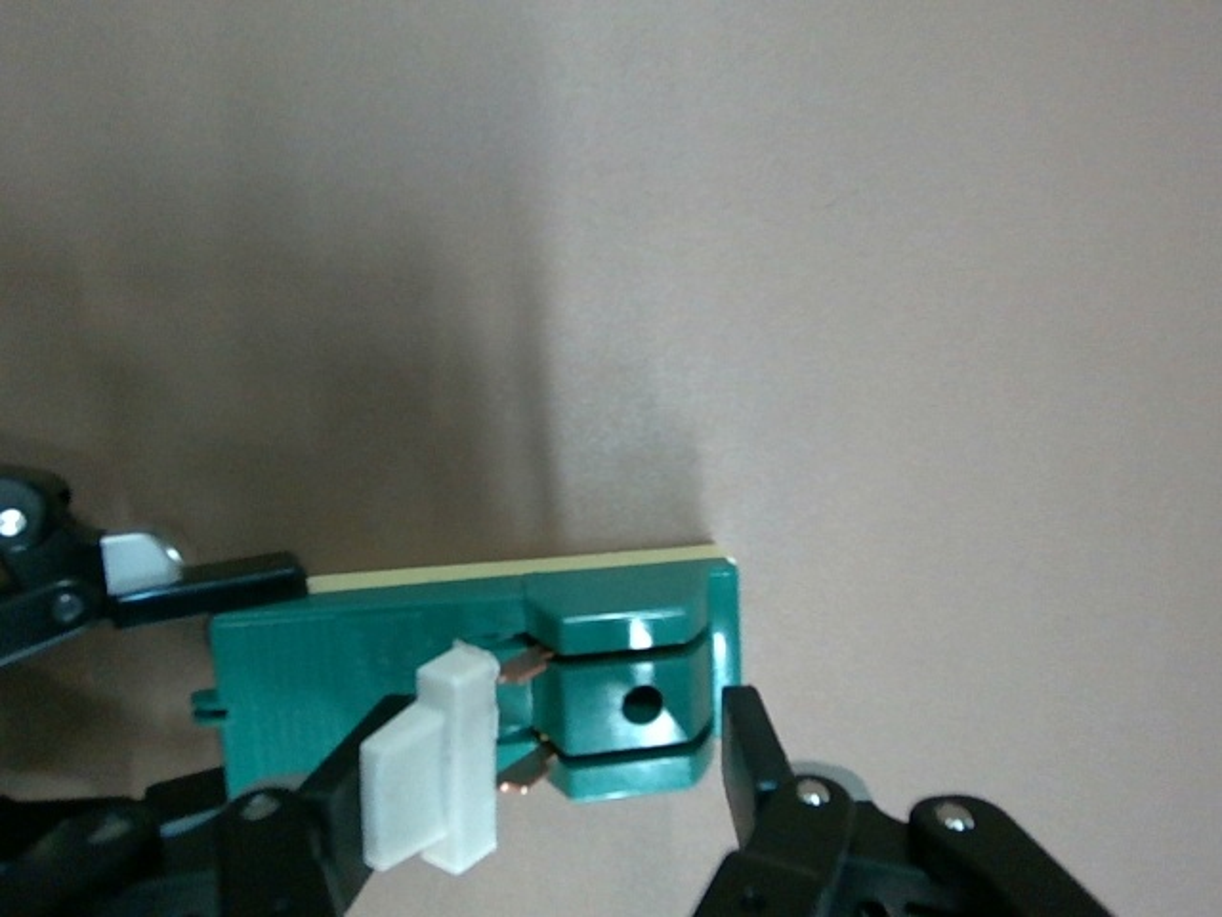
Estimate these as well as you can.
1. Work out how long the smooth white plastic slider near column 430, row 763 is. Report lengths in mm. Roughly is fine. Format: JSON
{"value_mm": 35}
